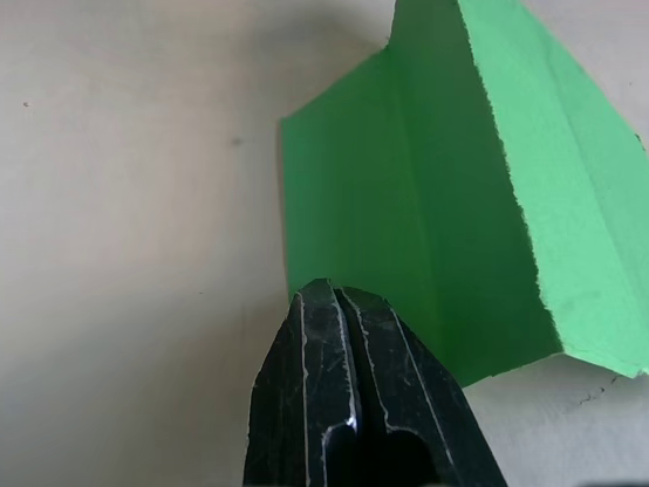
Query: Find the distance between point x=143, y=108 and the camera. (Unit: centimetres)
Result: It's roughly 12.0 cm from the lens.
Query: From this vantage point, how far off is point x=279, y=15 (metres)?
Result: Maybe 0.148 m.
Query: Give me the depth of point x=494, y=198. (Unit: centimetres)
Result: I'd estimate 8.4 cm.
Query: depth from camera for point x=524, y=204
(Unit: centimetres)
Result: The camera is 8.0 cm from point x=524, y=204.
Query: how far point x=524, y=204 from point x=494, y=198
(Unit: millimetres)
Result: roughly 6 mm
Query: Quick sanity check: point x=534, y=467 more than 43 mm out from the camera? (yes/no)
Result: Yes.
